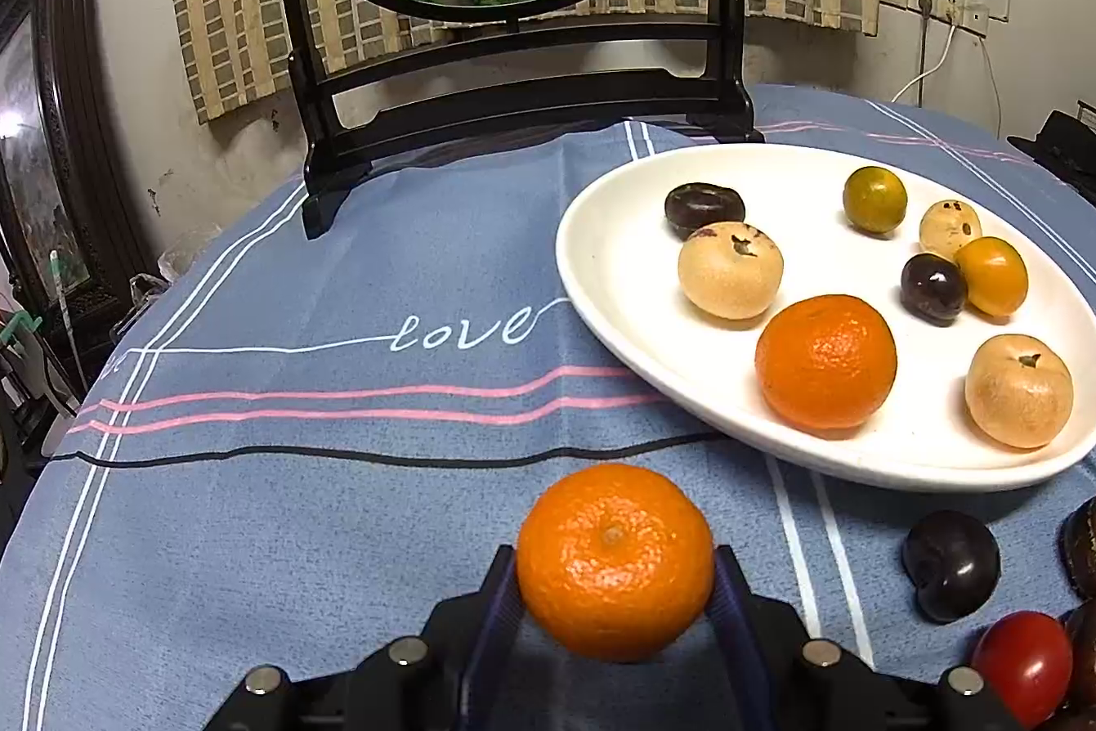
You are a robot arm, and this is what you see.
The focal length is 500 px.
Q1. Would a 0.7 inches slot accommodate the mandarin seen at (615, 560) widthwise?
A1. No

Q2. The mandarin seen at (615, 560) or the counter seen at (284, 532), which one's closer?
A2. The mandarin

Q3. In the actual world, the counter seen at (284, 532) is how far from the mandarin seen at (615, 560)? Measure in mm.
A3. 110 millimetres

